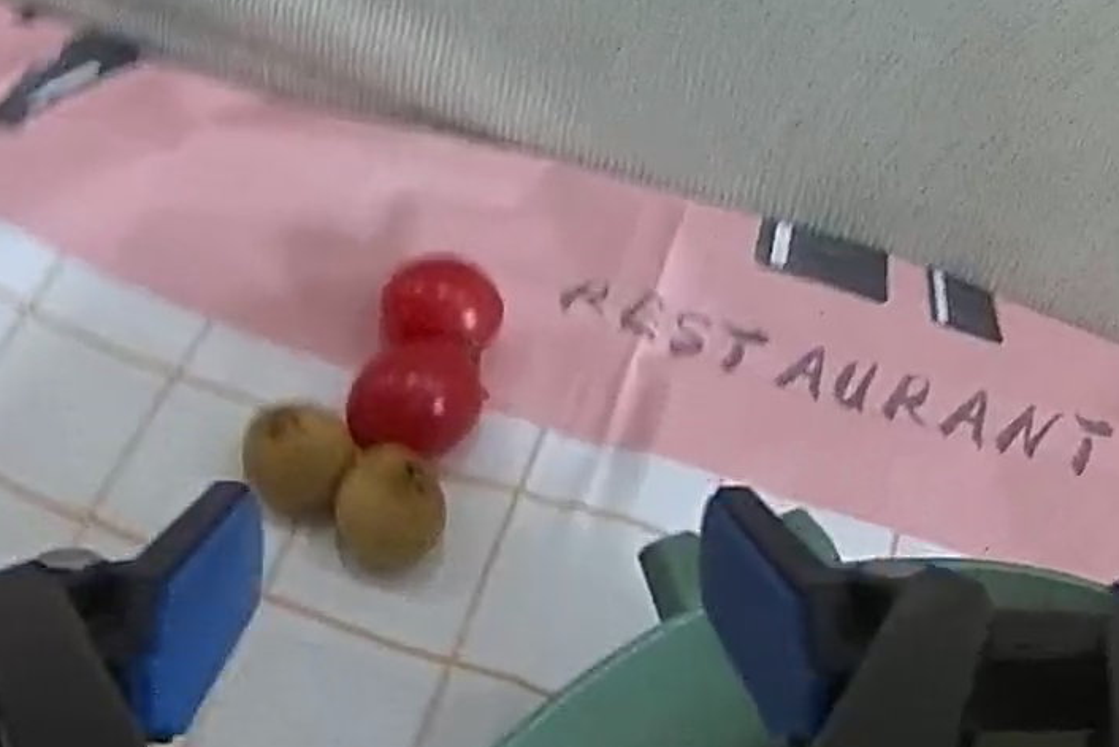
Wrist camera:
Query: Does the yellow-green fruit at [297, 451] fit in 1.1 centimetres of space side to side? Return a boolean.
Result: False
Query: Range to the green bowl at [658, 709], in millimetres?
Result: About 199 millimetres
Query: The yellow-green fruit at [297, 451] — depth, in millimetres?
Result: About 275 millimetres
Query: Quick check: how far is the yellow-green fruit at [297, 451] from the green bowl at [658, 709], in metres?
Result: About 0.112 metres
